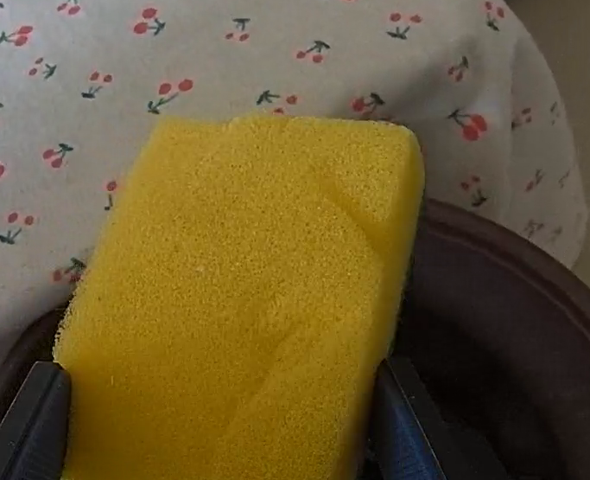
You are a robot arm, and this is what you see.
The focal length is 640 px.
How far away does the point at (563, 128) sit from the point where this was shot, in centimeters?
30.4 centimeters.
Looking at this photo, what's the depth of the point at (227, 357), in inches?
3.8 inches.
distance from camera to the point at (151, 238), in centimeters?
10.8 centimeters.
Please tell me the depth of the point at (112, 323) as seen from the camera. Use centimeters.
10.2 centimeters.
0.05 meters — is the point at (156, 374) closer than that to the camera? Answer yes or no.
No.
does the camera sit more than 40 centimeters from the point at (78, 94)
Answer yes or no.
No.
